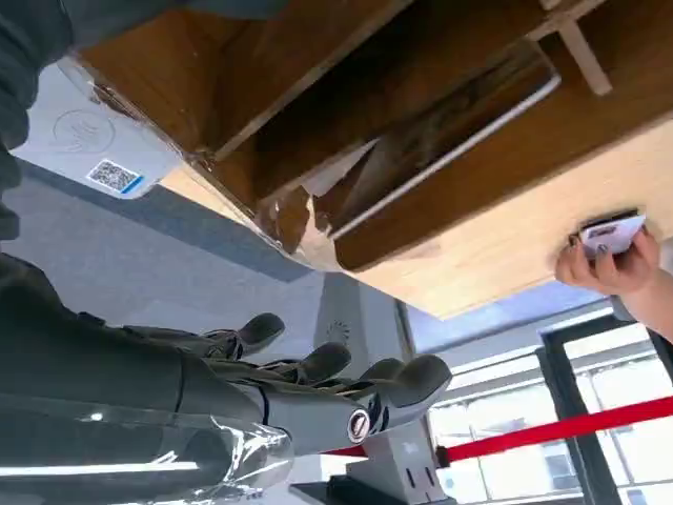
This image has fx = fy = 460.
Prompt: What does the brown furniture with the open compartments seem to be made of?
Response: It seems to be made of wood.

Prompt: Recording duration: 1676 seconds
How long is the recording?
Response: The recording is 1676 seconds long.

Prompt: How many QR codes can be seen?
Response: There is one QR code.

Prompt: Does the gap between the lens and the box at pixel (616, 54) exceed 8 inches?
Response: no

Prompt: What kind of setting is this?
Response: It is an indoor room with large windows.

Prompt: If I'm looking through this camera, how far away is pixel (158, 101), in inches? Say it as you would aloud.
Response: six inches

